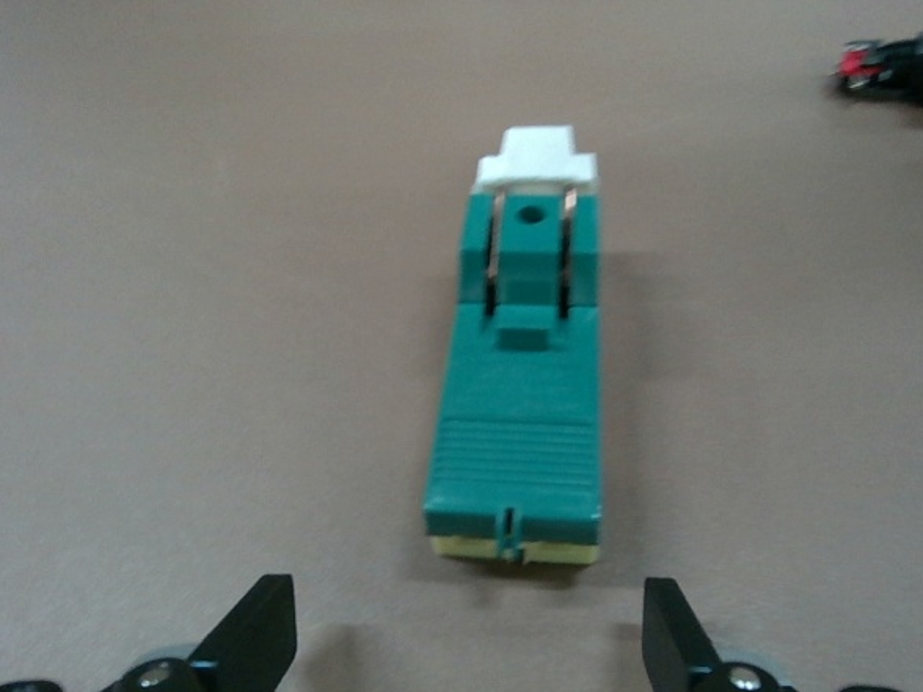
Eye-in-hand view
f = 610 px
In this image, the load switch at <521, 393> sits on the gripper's right.
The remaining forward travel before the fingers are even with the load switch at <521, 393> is 0.5 centimeters.
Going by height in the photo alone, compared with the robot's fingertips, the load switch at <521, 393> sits higher.
